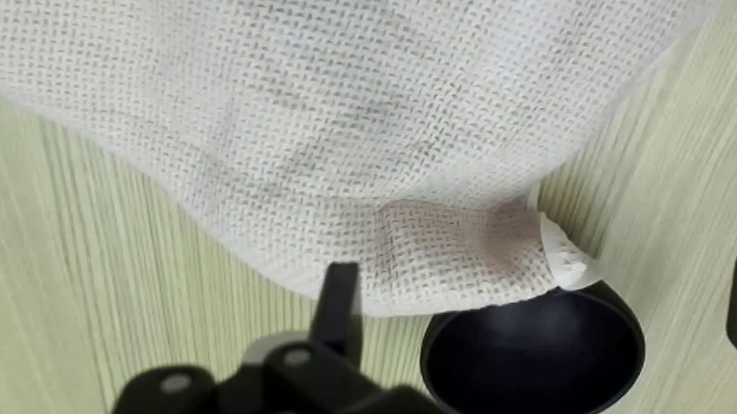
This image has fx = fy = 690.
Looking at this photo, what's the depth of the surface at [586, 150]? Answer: Roughly 35.7 centimeters.
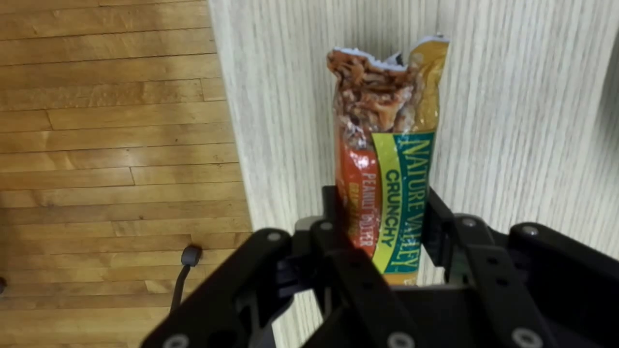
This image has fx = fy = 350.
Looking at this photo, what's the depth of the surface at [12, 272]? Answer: Roughly 115.7 centimeters.
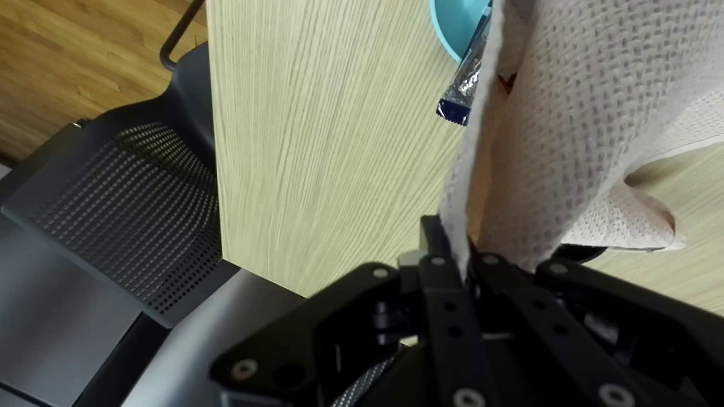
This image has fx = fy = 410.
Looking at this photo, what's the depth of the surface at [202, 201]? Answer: Roughly 99.9 centimeters.
